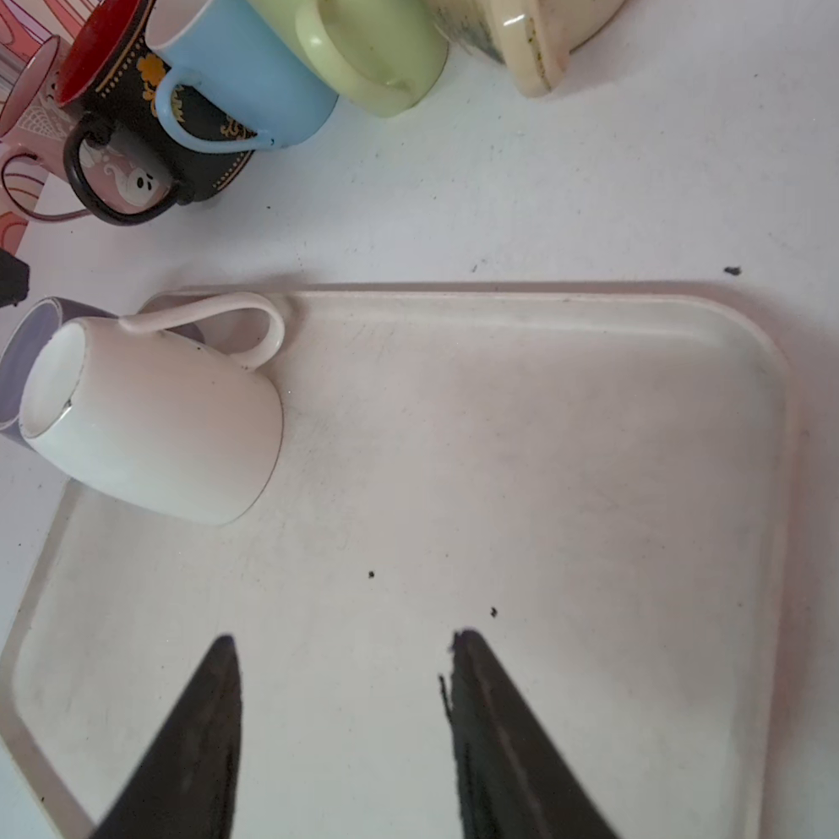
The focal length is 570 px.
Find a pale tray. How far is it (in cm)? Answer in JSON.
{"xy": [776, 449], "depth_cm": 16.2}
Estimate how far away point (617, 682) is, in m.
0.17
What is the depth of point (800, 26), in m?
0.21
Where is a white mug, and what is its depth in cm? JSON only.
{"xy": [162, 422], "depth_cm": 24.5}
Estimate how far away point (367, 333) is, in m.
0.28
